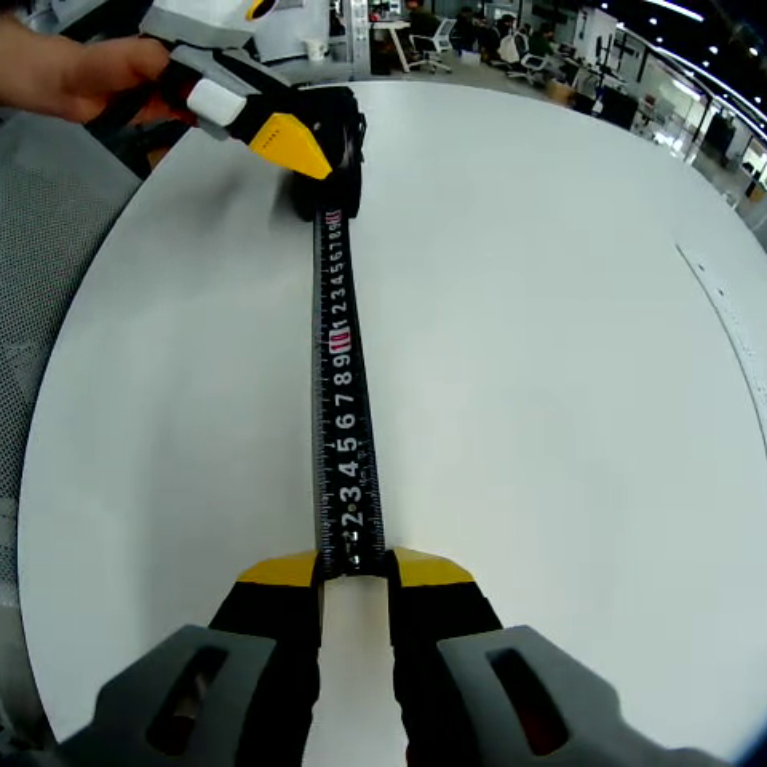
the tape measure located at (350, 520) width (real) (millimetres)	22
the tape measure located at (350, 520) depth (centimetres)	11.7
